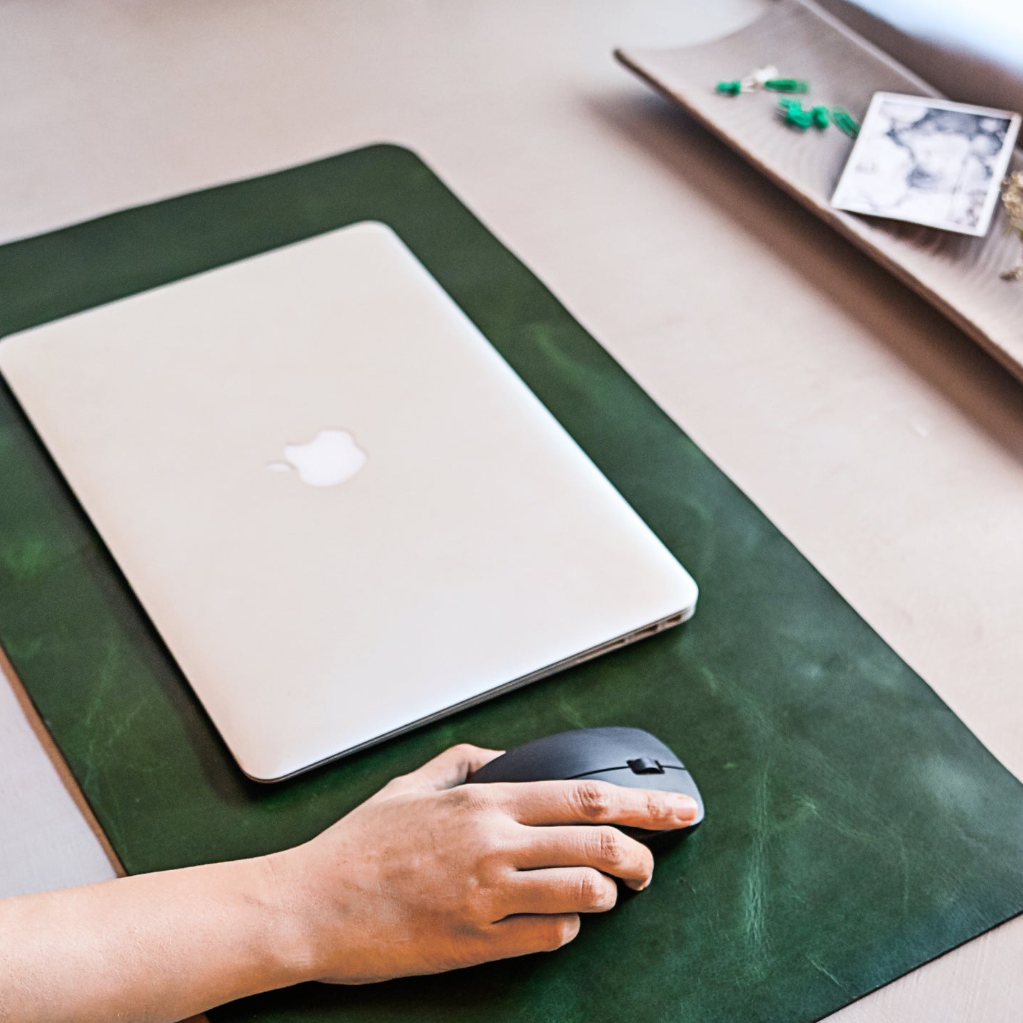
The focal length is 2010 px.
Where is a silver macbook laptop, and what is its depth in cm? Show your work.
Position in the image: (334, 494)
Opposite edges: (6, 337), (618, 645)
Span in the image = sqrt((618 - 6)^2 + (645 - 337)^2) = 685 px
True span: about 29.6 cm
Depth = focal length * true span / span in the image = 2010 * 29.6 / 685 = 86.9 cm
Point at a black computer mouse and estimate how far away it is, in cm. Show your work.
Position in the image: (599, 765)
Opposite edges: (482, 765), (691, 775)
Span in the image = sqrt((691 - 482)^2 + (775 - 765)^2) = 209 px
True span: about 8.1 cm
Depth = focal length * true span / span in the image = 2010 * 8.1 / 209 = 77.9 cm
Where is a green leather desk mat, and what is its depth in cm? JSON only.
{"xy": [725, 691], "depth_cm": 84.0}
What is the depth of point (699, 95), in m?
1.093
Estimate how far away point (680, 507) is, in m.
0.908
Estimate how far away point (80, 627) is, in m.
0.849
